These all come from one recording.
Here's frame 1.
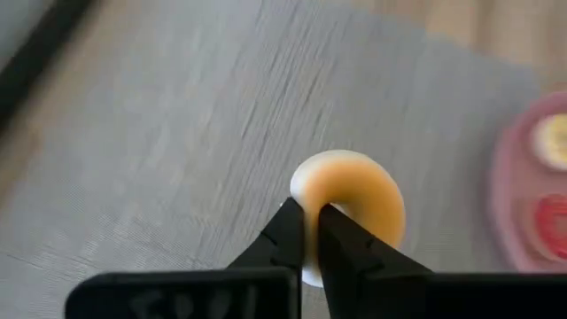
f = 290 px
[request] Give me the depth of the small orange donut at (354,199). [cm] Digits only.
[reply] 10.4
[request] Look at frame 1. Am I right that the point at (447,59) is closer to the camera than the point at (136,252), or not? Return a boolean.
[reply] False
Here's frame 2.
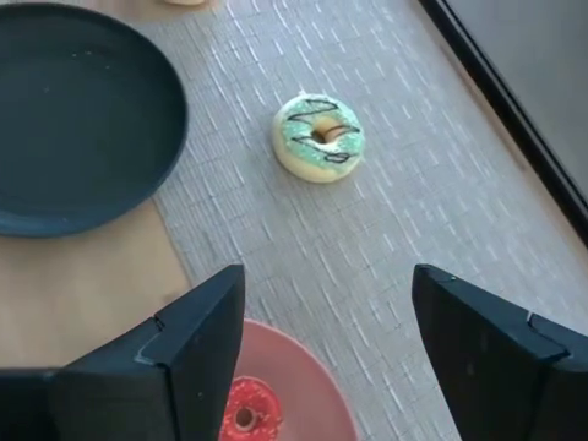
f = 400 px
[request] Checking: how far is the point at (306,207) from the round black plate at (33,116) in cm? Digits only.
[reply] 22.5
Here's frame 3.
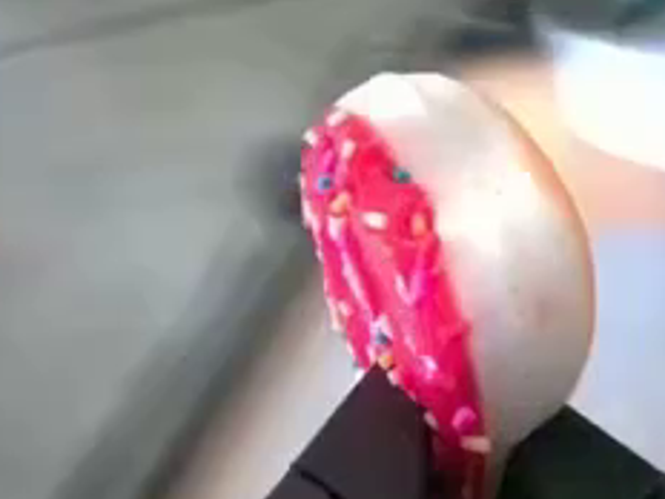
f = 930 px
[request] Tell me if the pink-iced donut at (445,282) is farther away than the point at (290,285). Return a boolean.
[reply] False
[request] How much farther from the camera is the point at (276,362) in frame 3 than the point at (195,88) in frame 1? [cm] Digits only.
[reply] 31.0
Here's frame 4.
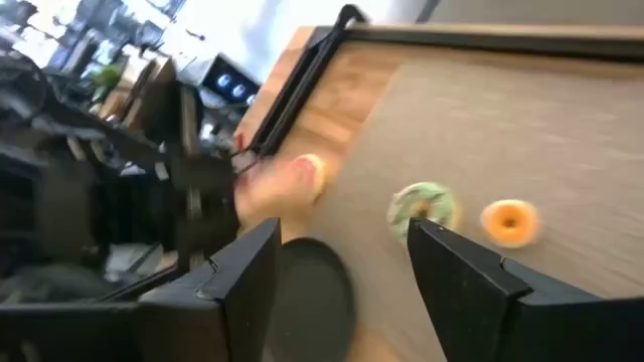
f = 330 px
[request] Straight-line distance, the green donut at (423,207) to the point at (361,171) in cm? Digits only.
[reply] 13.4
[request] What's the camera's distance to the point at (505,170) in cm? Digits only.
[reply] 36.2
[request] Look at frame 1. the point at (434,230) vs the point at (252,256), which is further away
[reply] point at (434,230)
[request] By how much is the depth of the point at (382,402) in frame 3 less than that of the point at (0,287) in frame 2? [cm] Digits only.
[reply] 17.6
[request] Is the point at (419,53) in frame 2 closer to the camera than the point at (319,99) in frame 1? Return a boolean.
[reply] False
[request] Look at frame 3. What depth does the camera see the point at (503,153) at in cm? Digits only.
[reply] 8.6
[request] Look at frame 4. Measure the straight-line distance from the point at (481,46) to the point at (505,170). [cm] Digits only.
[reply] 17.8
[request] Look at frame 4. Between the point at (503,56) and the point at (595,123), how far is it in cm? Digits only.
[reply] 14.1
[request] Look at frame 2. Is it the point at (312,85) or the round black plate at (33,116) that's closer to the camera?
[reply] round black plate at (33,116)
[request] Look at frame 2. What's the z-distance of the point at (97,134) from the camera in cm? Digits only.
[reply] 31.4
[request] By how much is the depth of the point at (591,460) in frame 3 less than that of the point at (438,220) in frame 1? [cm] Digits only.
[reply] 13.4
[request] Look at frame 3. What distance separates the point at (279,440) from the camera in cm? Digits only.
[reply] 47.4
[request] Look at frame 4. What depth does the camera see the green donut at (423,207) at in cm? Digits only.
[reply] 38.0
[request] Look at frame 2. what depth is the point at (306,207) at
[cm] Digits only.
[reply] 34.5
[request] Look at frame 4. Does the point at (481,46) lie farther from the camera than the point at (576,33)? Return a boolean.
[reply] True
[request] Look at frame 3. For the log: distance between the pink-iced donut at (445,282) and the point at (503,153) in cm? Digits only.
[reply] 1.4
